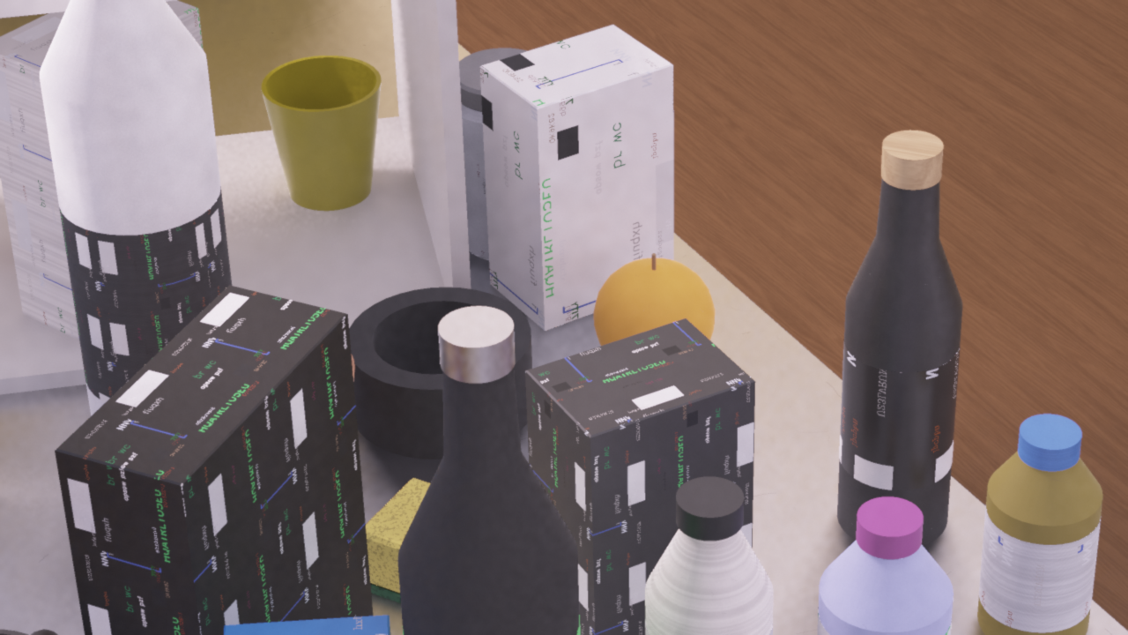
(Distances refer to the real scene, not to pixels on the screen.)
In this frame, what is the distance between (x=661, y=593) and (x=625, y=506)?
9.4cm

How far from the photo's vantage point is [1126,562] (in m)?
2.340

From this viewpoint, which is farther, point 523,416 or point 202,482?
point 523,416

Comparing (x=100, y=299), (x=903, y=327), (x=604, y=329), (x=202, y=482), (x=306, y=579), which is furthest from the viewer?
(x=604, y=329)

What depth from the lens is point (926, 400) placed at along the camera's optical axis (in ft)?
4.377

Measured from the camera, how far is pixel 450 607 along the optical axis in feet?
3.484

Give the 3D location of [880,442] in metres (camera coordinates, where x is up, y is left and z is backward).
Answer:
(-0.065, -0.165, -1.349)

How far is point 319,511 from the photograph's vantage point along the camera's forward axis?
1209 millimetres

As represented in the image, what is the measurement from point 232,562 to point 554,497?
0.635 feet

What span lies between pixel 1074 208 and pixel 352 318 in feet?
4.824

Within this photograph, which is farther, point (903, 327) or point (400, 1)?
point (400, 1)

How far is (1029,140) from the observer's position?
9.813 feet

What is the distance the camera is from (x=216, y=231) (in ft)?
4.631

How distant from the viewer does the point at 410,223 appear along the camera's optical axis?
1661 millimetres

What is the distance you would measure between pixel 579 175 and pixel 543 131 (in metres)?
0.044

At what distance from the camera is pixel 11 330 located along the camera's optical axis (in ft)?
5.144

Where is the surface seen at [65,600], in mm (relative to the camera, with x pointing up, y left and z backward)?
(-149, 263, -1367)
